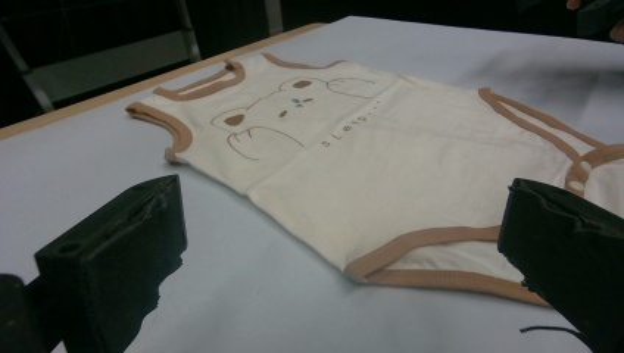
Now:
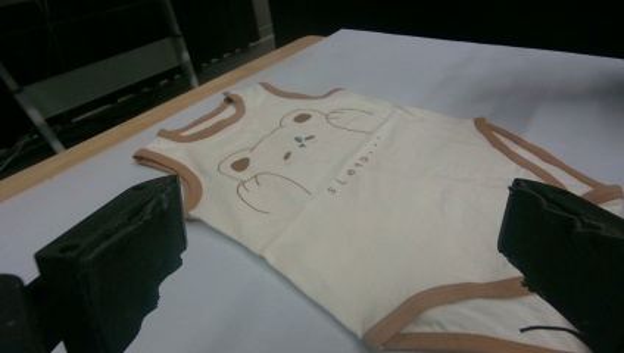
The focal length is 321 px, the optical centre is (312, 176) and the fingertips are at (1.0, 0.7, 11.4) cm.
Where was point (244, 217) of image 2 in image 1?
[232, 162]
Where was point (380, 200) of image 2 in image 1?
[375, 153]
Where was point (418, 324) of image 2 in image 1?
[407, 261]
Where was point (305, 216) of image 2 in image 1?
[295, 164]
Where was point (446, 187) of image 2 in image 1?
[446, 144]
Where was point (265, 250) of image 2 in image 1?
[250, 190]
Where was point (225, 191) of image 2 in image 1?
[216, 141]
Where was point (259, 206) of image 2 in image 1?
[249, 154]
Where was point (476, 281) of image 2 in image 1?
[472, 226]
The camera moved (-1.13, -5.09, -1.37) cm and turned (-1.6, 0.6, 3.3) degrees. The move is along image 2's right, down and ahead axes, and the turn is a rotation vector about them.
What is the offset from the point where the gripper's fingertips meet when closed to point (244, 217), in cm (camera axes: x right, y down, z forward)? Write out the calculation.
Same point in image 1: (232, 162)
Lens distortion: small
Without the rotation = (232, 162) rotated by (1.6, -0.6, -3.3) degrees = (227, 158)
Disparity in y = 158 - 217 = -59 px
Pixels from centre = 158 - 176 = -18 px
Depth = (focal length * move down - pixels from centre * move ahead) / disparity = (321 * (-5.09) - (-18) * (-1.37)) / (-59) = (-1633.89 - 24.66) / (-59) = -1658.55 / (-59) = 28.1 cm
Right of the camera = (x - centre x) * depth / focal length = (244 - 312) * 28.1 / 321 = -6.0 cm
Down from the camera = (y - centre y) * depth / focal length = (217 - 176) * 28.1 / 321 = 3.6 cm
From the fingertips = (right, down, depth) - fingertips = (-6.0, 3.6, 28.1) - (1.0, 0.7, 11.4) = (-7.0, 2.9, 16.7) cm
Would the fingertips close on that exact spot? no
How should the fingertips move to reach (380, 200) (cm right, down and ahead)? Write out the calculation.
Same point in image 1: (375, 153)
Lens distortion: small
Without the rotation = (375, 153) rotated by (1.6, -0.6, -3.3) degrees = (370, 141)
Disparity in y = 141 - 200 = -59 px
Pixels from centre = 141 - 176 = -35 px
Depth = (focal length * move down - pixels from centre * move ahead) / disparity = (321 * (-5.09) - (-35) * (-1.37)) / (-59) = (-1633.89 - 47.95) / (-59) = -1681.84 / (-59) = 28.5 cm
Right of the camera = (x - centre x) * depth / focal length = (380 - 312) * 28.5 / 321 = 6.0 cm
Down from the camera = (y - centre y) * depth / focal length = (200 - 176) * 28.5 / 321 = 2.1 cm
From the fingertips = (right, down, depth) - fingertips = (6.0, 2.1, 28.5) - (1.0, 0.7, 11.4) = (5.0, 1.4, 17.1) cm
Would the fingertips close on that exact spot? no
